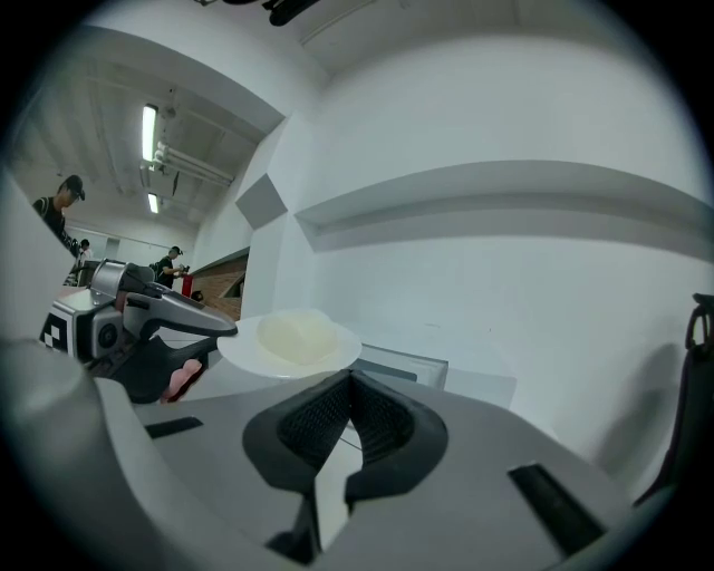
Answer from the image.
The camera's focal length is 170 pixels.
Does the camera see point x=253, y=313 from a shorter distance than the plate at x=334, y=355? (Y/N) N
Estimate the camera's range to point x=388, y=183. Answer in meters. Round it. Maybe 0.49 m.
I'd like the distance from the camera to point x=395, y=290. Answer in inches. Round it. About 23 in.
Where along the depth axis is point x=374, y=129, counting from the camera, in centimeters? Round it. Somewhere near 53 cm.
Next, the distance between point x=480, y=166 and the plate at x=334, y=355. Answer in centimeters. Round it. Looks like 56 cm.
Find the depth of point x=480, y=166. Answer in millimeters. It's 341 mm away.
